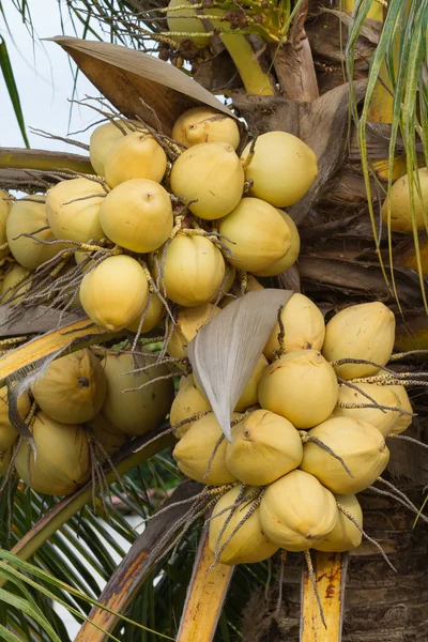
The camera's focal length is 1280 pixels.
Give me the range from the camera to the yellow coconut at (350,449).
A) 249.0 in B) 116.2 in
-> B
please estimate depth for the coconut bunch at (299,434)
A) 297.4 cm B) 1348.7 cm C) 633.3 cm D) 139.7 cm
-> A
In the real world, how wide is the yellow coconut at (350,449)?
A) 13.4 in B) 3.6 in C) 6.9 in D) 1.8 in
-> C
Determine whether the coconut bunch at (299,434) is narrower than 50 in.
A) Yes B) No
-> A
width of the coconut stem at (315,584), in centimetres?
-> 0.8 cm
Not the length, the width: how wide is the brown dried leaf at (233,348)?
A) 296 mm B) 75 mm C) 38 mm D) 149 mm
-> D
